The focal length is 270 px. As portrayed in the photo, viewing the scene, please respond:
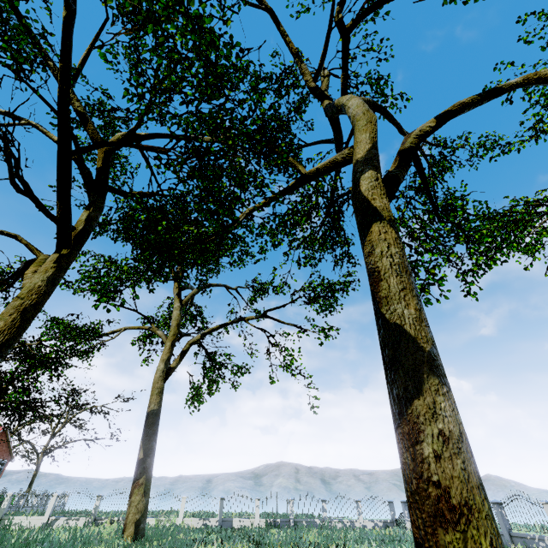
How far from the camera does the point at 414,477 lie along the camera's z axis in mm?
3232

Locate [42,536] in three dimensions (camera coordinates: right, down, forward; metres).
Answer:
(-11.54, 13.07, 13.65)

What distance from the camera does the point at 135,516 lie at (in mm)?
15406

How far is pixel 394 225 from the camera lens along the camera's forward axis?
5.31 metres

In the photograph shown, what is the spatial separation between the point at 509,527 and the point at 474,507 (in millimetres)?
20320

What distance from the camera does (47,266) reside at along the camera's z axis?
25.0ft

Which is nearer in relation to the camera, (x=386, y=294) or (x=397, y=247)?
(x=386, y=294)

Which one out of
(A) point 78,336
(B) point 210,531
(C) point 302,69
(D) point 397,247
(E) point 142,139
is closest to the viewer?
(D) point 397,247

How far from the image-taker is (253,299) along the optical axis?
39.1 metres

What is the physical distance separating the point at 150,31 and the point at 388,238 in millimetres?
9120

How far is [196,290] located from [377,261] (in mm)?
24349

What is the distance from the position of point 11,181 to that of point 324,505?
30737 mm

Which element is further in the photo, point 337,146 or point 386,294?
point 337,146

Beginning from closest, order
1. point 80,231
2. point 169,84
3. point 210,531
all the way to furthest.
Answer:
point 80,231
point 169,84
point 210,531

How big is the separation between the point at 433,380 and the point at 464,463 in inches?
35.6

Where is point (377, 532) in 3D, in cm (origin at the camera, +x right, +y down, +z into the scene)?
(776, 1942, 2061)

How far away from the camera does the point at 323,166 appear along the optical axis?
30.7ft

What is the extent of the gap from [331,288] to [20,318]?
2141 cm

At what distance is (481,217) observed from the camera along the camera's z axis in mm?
18172

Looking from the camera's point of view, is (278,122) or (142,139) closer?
(142,139)

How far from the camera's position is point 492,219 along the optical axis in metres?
17.7

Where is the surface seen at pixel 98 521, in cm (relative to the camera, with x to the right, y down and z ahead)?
(-1351, 1896, 2103)

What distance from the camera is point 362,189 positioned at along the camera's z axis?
5941 millimetres
